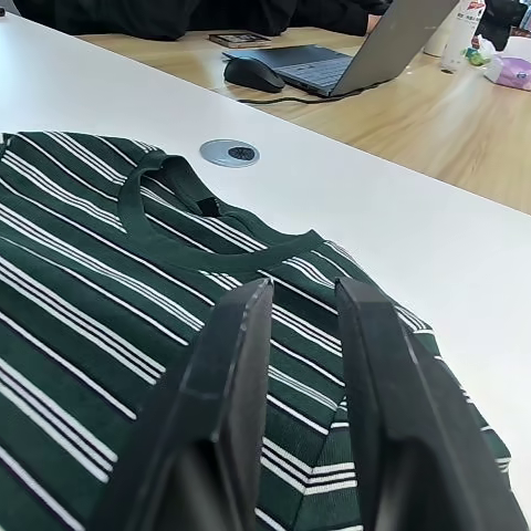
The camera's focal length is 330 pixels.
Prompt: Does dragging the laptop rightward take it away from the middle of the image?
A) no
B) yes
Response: B)

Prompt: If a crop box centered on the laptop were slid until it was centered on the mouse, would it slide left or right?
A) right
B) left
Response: B)

